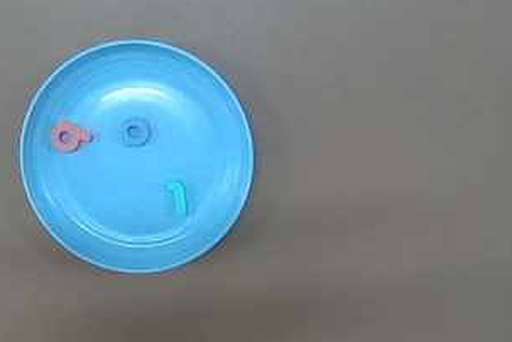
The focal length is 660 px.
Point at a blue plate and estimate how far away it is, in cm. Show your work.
Location: (136, 134)
Edges: (21, 156), (252, 156)
Size in the image = 252 − 21 = 231 px
True size ≈ 19.6 cm
Distance from the camera = focal length × true size ÷ size in the image = 660 × 19.6 ÷ 231 = 56.0 cm
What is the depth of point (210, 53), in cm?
55.9
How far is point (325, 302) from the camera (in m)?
0.605
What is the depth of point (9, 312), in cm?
61.0
